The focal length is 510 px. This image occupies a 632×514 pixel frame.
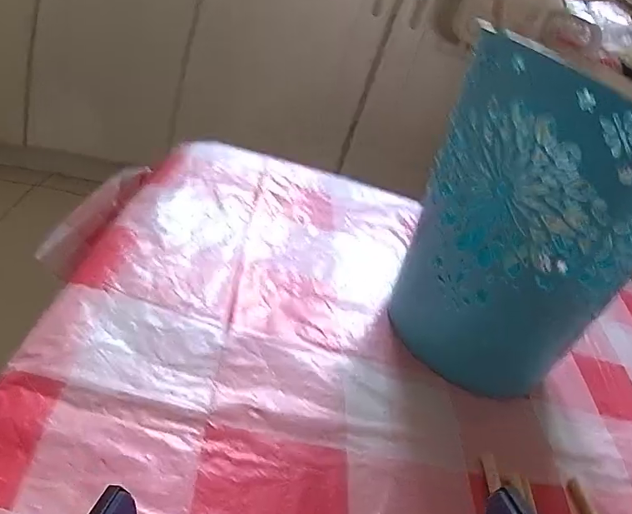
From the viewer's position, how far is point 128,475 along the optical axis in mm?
148

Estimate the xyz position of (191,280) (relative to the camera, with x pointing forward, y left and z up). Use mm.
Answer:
(246, 61, -10)

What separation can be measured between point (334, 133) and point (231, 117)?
8.59 inches

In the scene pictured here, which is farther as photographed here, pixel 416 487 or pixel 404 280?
pixel 404 280

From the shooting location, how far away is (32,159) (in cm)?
110.8

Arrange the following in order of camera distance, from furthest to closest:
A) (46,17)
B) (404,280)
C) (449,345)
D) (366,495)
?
(46,17) > (404,280) > (449,345) > (366,495)

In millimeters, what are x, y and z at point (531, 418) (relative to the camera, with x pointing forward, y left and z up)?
(239, -113, -80)

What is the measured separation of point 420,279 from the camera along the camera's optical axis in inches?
9.63

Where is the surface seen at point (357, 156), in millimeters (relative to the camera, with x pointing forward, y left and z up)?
(1093, -89, 219)

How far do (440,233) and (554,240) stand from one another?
0.06 m

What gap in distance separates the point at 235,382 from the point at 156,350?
0.04 meters

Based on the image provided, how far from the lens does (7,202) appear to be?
1.00m

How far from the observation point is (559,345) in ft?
0.75

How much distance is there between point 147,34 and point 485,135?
964 millimetres

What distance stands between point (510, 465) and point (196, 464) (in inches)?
5.53

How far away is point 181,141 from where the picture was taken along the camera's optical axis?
109.3cm

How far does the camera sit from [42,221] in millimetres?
979

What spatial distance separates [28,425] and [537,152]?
0.21m

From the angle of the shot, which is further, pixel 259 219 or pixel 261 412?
pixel 259 219

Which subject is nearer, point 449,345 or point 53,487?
point 53,487

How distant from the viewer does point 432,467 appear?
0.19 meters

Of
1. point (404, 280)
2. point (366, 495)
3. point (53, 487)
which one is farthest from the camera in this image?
point (404, 280)

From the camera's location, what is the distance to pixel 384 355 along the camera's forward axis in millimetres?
246
